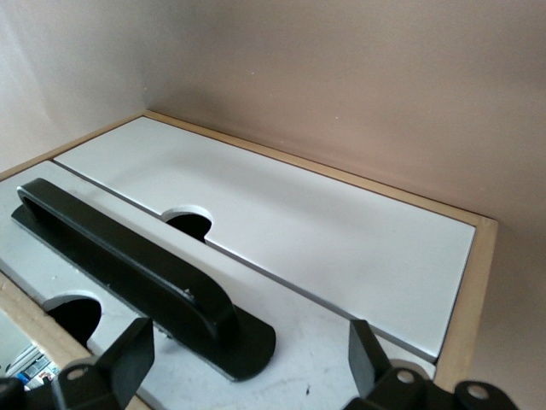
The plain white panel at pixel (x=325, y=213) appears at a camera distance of 0.214 meters.
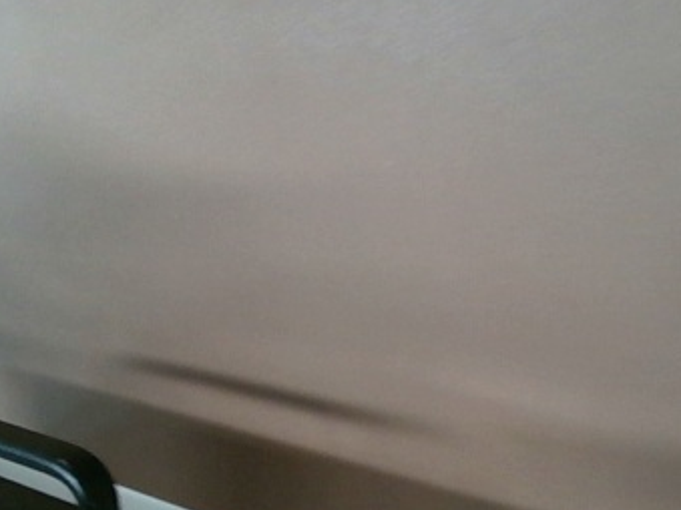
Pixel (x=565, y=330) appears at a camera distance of 0.317 meters.
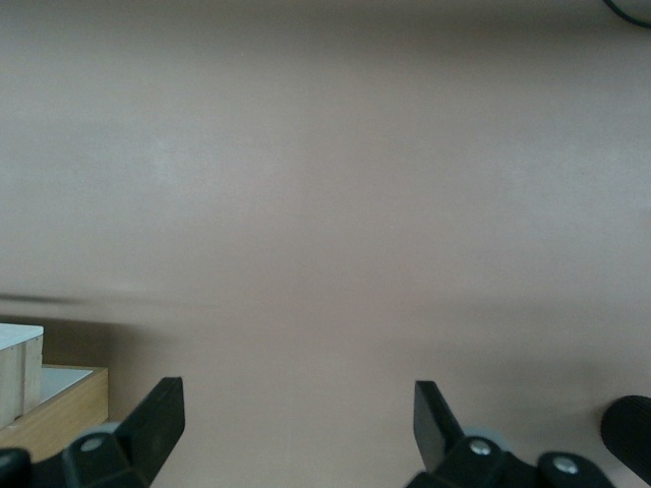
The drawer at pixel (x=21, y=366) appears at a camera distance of 0.419 meters.
